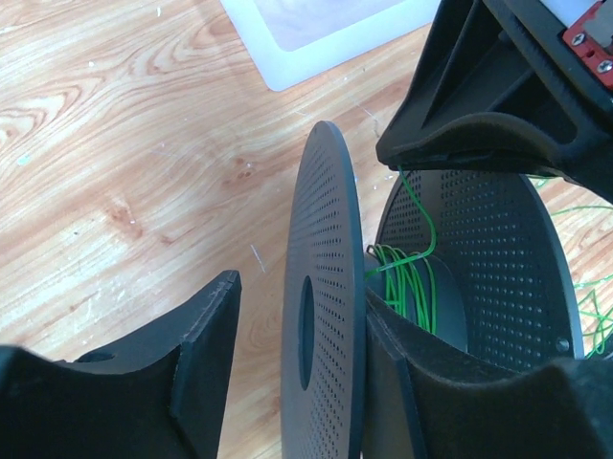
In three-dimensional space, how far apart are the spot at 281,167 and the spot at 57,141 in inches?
about 6.2 inches

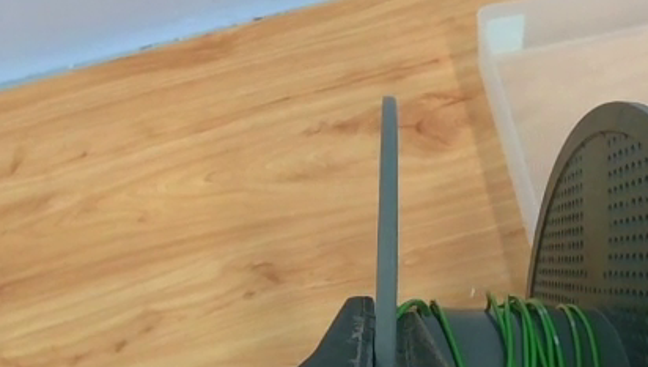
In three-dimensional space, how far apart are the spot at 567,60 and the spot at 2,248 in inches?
about 18.2 inches

